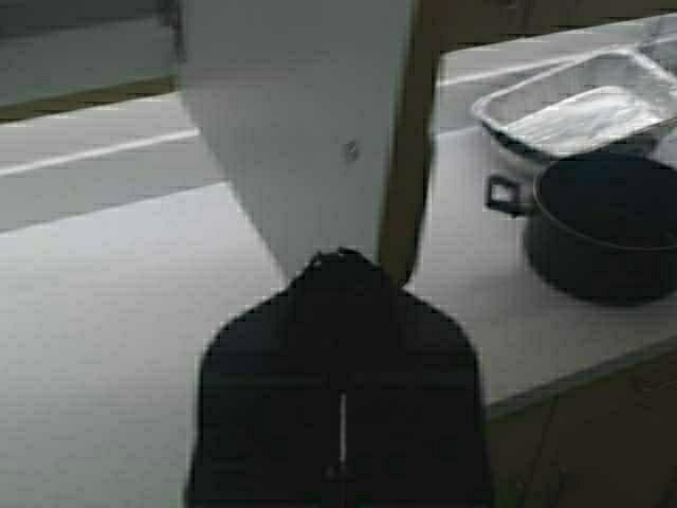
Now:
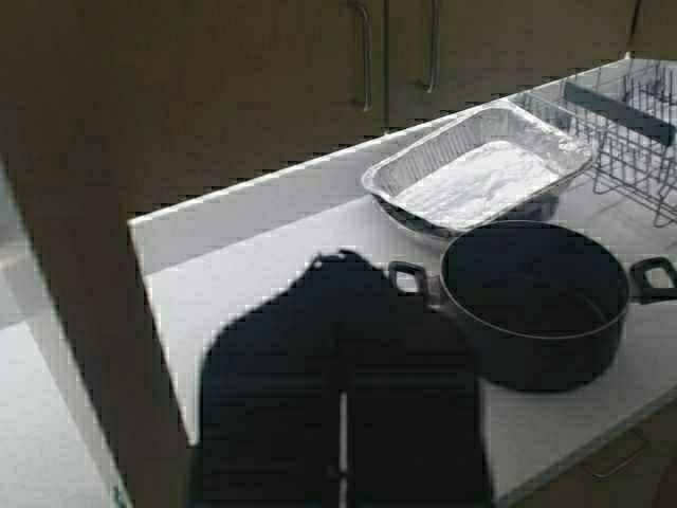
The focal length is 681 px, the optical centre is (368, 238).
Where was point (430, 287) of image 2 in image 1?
[522, 199]
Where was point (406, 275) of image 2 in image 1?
[501, 188]
